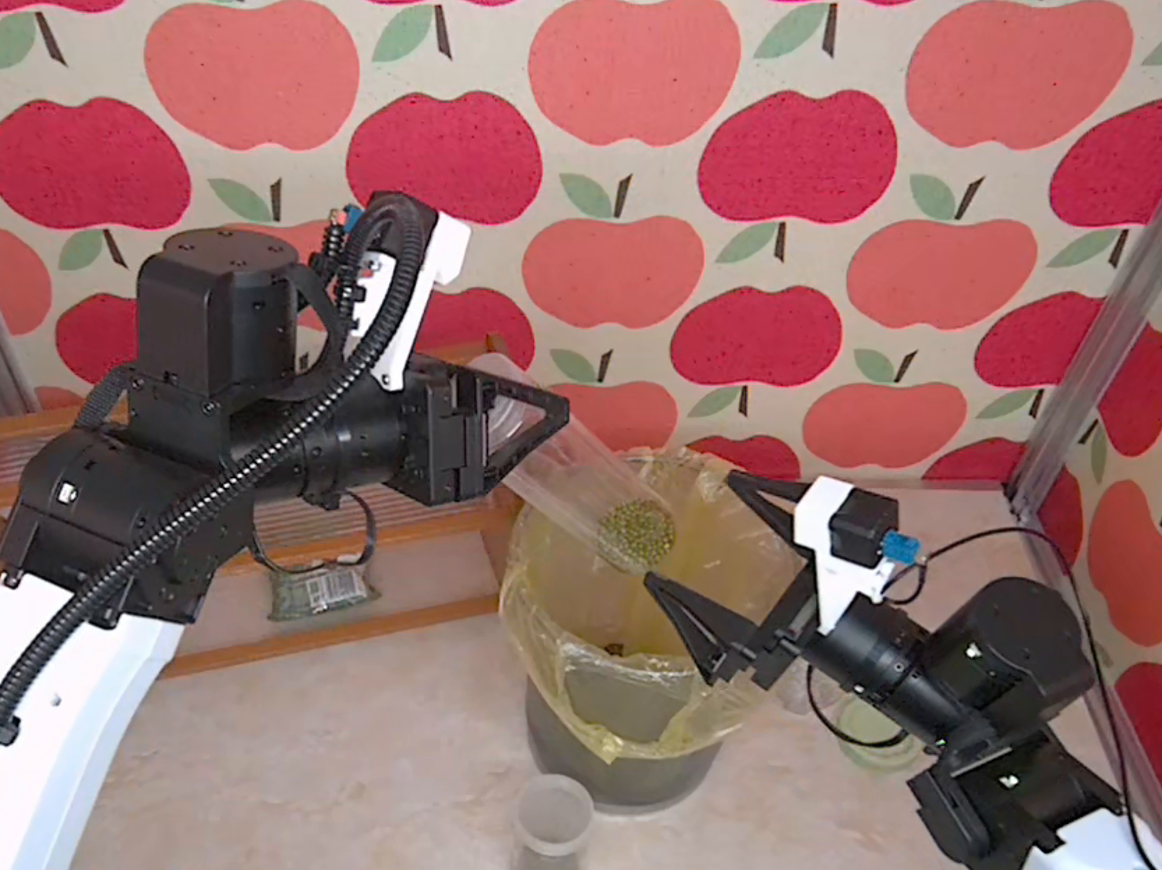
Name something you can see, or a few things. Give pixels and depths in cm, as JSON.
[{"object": "short clear jar with beans", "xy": [553, 841], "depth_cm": 82.2}]
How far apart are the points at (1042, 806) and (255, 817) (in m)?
0.671
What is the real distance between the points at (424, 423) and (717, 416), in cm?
77.9
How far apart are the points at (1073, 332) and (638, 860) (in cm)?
73.6
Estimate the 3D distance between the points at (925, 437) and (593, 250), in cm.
48.5
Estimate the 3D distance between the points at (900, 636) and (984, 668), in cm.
7.4
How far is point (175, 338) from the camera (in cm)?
42.0
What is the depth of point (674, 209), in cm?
101.0
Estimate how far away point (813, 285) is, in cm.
107.1
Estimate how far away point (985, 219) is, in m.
1.012
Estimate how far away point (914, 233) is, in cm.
102.2
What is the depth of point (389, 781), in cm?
97.3
